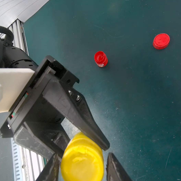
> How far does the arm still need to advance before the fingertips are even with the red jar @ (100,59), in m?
around 0.259 m
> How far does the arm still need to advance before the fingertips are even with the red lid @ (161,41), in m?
around 0.243 m
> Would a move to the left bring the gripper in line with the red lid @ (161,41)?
no
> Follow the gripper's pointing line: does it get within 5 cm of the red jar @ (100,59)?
no
